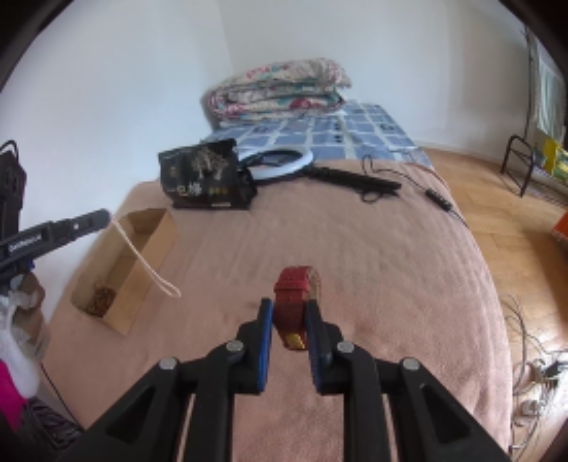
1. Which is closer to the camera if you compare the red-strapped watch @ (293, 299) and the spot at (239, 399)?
The red-strapped watch @ (293, 299) is closest.
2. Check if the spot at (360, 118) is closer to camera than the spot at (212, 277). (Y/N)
N
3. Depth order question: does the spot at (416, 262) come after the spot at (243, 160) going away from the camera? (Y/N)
N
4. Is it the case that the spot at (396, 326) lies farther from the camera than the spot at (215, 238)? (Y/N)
N
